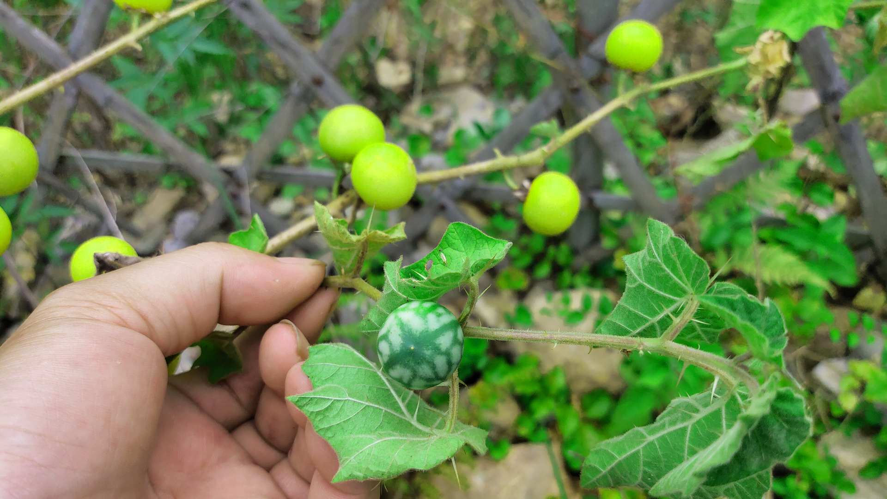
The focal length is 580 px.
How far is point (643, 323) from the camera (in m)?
0.163
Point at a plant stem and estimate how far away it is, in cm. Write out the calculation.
Pixel: (571, 132)
Opposite edges: (420, 183), (744, 57)
Apparent size = √((744 - 420)² + (183 - 57)²) = 348 px
Real size ≈ 13.4 cm
Distance = focal length × real size / apparent size = 580 × 13.4 / 348 = 22.3 cm
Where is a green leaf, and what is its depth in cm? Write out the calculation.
Pixel: (376, 418)
Opposite edges: (303, 368), (484, 452)
Apparent size = √((484 - 303)² + (452 - 368)²) = 200 px
Real size ≈ 5.7 cm
Distance = focal length × real size / apparent size = 580 × 5.7 / 200 = 16.5 cm
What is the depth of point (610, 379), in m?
0.334
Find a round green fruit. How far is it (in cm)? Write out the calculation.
Pixel: (421, 344)
Opposite edges: (401, 384), (439, 305)
Apparent size = √((439 - 401)² + (384 - 305)²) = 88 px
Real size ≈ 2.2 cm
Distance = focal length × real size / apparent size = 580 × 2.2 / 88 = 14.5 cm
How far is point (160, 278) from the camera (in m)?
0.187
